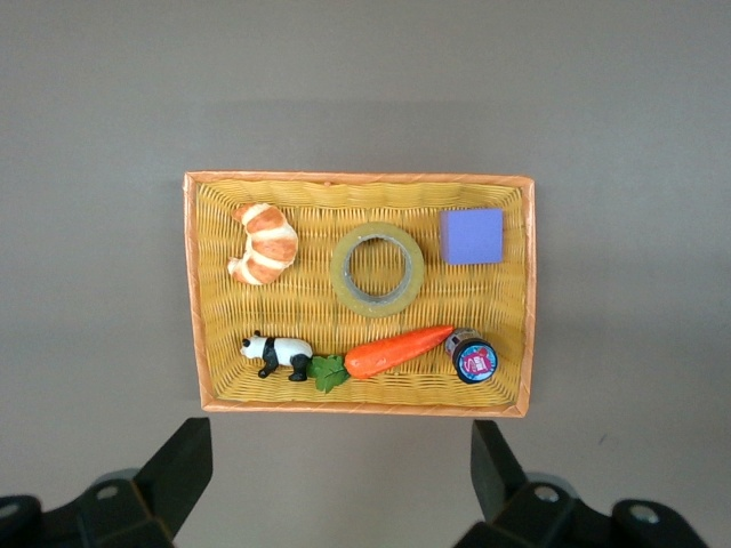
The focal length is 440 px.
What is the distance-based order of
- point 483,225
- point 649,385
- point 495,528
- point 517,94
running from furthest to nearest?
1. point 649,385
2. point 517,94
3. point 483,225
4. point 495,528

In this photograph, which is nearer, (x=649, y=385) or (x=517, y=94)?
(x=517, y=94)

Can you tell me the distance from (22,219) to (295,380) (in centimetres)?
41.0

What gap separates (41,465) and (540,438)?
2.276ft

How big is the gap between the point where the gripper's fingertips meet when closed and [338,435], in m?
0.467

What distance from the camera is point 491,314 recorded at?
1.853ft

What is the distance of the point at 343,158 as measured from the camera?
55.4 cm

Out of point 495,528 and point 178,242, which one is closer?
point 495,528

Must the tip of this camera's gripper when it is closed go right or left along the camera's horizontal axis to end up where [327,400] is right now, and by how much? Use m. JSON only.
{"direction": "left", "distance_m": 0.040}

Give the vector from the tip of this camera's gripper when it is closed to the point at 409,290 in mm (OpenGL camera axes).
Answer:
(57, 49, -355)

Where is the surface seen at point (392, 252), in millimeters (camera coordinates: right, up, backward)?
(29, 33, -565)

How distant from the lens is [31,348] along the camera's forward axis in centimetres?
59.0

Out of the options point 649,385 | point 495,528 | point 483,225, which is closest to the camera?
point 495,528

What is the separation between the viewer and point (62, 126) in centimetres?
55.0

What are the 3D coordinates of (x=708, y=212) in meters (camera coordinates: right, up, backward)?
(0.433, 0.084, -0.560)

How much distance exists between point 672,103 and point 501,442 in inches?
23.25

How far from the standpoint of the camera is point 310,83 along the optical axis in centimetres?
54.2

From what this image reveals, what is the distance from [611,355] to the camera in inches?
23.10

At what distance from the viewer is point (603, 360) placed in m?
0.588

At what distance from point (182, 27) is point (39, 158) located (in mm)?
245

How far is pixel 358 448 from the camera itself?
23.91 inches

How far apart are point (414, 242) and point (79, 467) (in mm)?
559

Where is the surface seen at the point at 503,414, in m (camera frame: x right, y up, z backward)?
(0.159, -0.162, -0.524)

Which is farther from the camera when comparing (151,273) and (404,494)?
(404,494)

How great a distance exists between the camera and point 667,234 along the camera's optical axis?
564mm

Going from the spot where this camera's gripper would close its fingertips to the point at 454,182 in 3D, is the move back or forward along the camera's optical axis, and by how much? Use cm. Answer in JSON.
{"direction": "forward", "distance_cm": 33.1}
